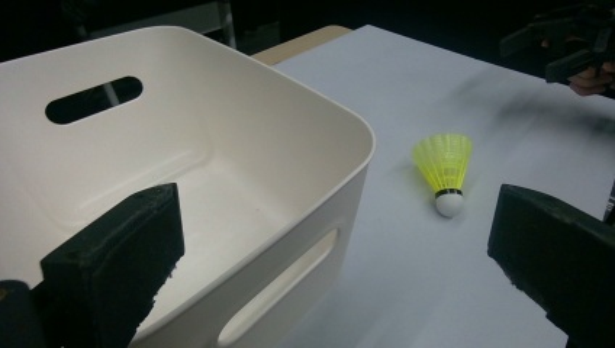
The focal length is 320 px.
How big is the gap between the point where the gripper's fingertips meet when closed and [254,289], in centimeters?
6.2

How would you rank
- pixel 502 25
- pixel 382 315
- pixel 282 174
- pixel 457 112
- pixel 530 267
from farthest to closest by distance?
1. pixel 502 25
2. pixel 457 112
3. pixel 282 174
4. pixel 382 315
5. pixel 530 267

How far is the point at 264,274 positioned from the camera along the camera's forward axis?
0.142 meters

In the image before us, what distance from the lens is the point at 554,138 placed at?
426 mm

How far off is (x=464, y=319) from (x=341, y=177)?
0.158m

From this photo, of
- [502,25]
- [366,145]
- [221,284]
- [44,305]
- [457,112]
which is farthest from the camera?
[502,25]

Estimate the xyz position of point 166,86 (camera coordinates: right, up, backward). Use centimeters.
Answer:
(-14.5, 9.1, -32.2)

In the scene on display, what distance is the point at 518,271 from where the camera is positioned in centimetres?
7.9

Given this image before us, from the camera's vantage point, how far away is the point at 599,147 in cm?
41.1

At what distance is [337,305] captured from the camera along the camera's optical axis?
0.865 ft

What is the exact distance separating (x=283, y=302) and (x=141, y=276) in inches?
5.09

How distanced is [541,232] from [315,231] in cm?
10.1

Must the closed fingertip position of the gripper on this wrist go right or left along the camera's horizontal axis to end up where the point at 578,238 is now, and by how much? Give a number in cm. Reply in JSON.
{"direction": "right", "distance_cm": 4.6}

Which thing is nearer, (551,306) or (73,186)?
(551,306)

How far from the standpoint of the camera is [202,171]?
1.179 ft

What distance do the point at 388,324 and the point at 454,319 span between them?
5.6 cm

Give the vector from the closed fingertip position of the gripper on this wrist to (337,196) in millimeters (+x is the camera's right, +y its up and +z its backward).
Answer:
(5, -3, -41)

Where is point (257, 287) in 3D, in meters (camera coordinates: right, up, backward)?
(-0.023, -0.052, -0.144)

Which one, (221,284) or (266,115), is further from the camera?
(266,115)

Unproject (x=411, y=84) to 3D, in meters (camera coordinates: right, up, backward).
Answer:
(0.175, 0.151, -0.530)

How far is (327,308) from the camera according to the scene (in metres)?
0.262

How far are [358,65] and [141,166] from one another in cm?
41.0

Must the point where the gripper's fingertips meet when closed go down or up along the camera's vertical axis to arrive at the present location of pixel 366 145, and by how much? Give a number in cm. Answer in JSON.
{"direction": "up", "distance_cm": 2.4}

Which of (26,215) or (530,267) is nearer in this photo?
(530,267)

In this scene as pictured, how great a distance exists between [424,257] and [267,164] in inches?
6.81

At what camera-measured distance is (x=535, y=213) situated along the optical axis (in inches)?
2.88

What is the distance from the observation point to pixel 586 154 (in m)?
0.403
